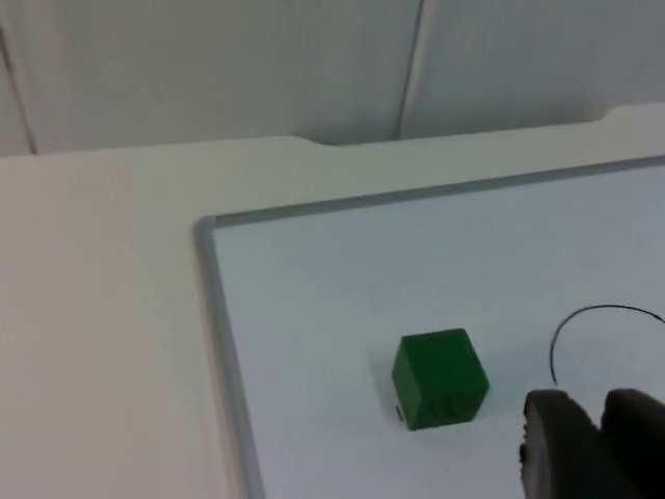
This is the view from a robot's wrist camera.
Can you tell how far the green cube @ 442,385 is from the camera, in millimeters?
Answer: 426 millimeters
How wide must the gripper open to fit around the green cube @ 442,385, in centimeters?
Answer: 6.8 centimeters
